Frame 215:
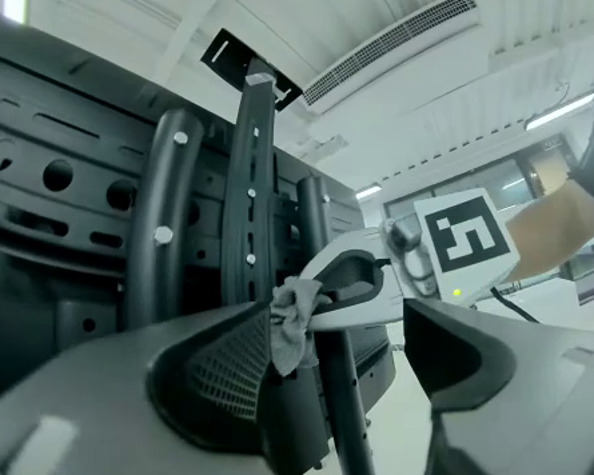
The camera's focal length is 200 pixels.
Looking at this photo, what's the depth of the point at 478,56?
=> approximately 71.0 cm
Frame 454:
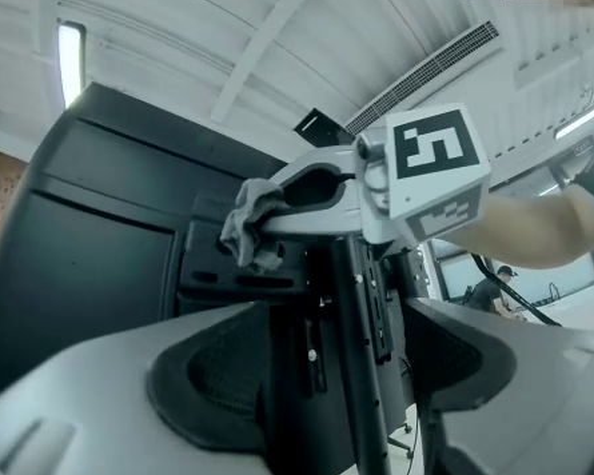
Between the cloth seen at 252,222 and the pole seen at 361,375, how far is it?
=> approximately 25.3 cm
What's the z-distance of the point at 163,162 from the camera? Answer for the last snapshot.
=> approximately 31.3 cm
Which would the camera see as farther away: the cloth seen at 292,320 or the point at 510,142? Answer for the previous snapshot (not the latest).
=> the point at 510,142
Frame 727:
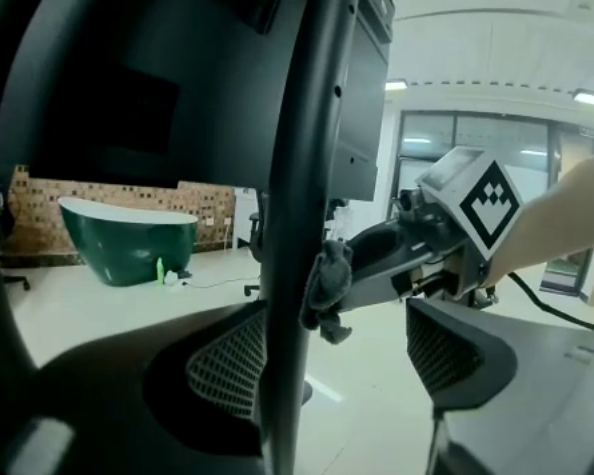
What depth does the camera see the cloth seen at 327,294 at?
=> approximately 13.1 cm
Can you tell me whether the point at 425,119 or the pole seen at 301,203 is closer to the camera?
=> the pole seen at 301,203
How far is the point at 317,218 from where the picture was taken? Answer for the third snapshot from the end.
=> approximately 30.6 cm
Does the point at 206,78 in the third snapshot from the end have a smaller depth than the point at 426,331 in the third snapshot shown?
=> no
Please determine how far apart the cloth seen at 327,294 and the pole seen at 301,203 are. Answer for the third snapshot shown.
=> approximately 6.5 cm
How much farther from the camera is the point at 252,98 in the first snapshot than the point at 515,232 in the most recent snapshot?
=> 20.3 cm
